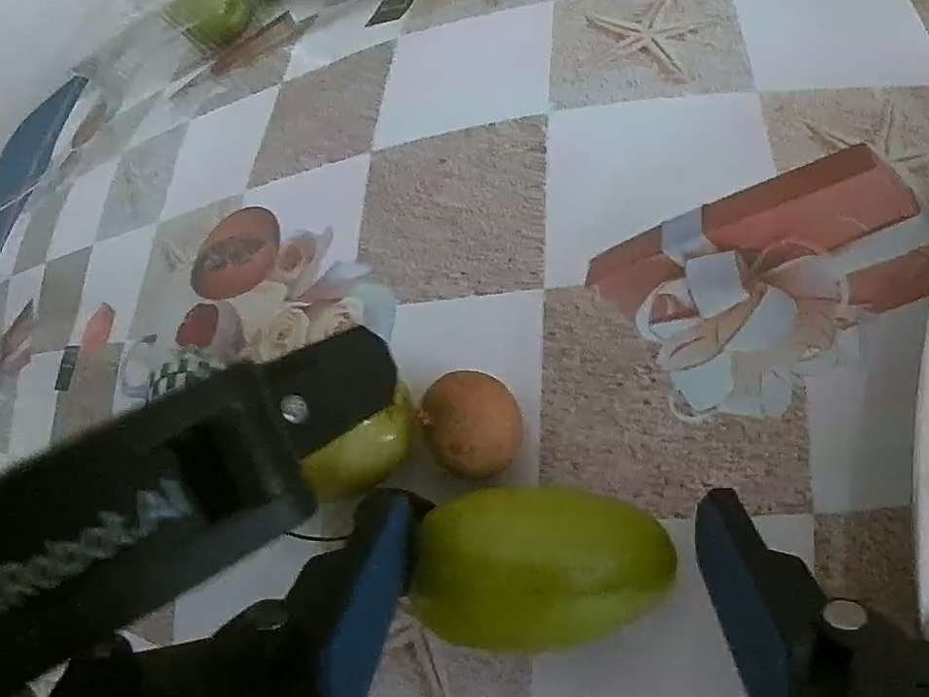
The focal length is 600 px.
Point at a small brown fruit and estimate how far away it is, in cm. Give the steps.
Location: (467, 414)
Opposite edges: (420, 424), (522, 424)
Apparent size = 522 - 420 = 102 px
Physical size ≈ 2.4 cm
Distance from the camera = focal length · physical size / apparent size = 600 · 2.4 / 102 = 14.1 cm
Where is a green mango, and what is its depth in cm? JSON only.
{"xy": [516, 567], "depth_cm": 10.8}
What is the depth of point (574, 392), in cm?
15.0
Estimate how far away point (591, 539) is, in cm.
11.0
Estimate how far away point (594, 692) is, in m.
0.124
